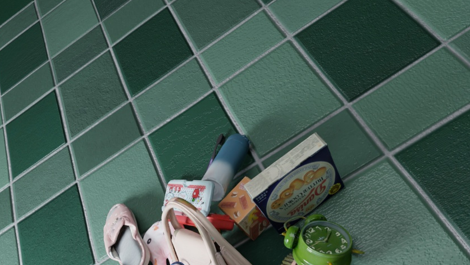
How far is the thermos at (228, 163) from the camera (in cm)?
122.9
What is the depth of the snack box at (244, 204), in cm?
116.3
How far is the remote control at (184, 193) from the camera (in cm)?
131.7
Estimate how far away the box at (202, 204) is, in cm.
116.2
